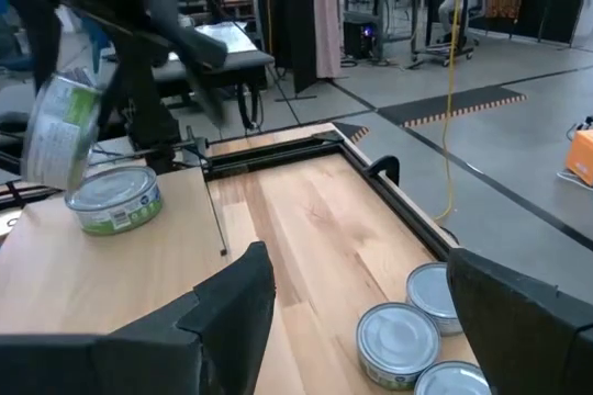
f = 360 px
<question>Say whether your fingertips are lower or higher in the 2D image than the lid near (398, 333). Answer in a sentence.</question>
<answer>The fingertips are higher in the 2D image.</answer>
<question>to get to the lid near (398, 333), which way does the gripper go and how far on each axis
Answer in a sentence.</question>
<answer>Using the gripper's own axes, the move from the fingertips to the lid near (398, 333) is 5.9 cm to the right, 20.5 cm down and 20.4 cm forward.</answer>
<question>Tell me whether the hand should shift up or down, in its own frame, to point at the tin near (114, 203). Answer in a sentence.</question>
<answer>To aim directly at the tin near (114, 203), the end effector must shift, in its own frame, down.</answer>
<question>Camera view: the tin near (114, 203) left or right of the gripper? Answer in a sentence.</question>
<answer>From the hand's current position, the tin near (114, 203) is to the left.</answer>
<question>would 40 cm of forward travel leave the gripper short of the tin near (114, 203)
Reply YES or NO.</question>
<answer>NO</answer>
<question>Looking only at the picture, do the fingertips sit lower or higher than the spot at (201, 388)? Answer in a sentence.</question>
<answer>In the picture, the fingertips appear higher than the spot at (201, 388).</answer>
